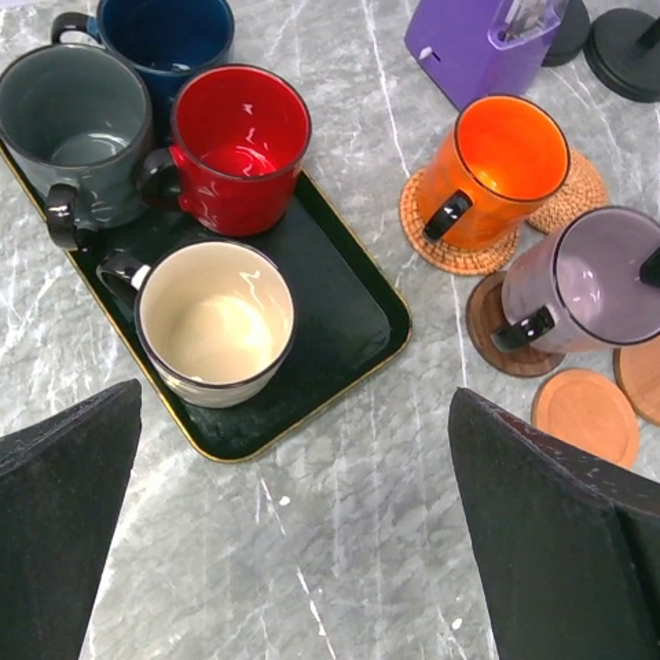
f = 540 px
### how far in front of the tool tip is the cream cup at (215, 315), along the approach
165 millimetres

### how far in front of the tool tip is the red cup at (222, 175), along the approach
198 millimetres

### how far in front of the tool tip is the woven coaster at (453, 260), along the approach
244 millimetres

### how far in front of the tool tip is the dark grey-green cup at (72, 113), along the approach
272 millimetres

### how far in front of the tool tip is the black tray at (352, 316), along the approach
188 millimetres

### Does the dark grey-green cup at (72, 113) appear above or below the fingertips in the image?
above

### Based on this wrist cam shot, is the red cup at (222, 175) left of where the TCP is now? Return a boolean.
true

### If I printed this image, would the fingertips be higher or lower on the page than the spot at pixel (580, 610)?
higher

